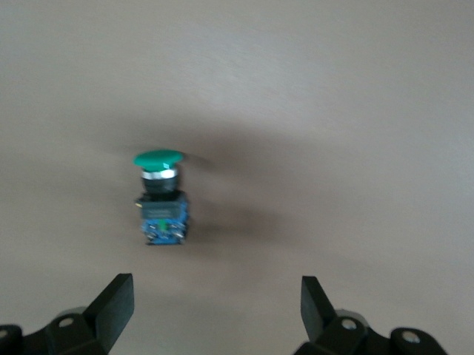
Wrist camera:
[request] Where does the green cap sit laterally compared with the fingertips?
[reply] Left: 53 mm.
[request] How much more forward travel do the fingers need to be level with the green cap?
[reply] 67 mm.
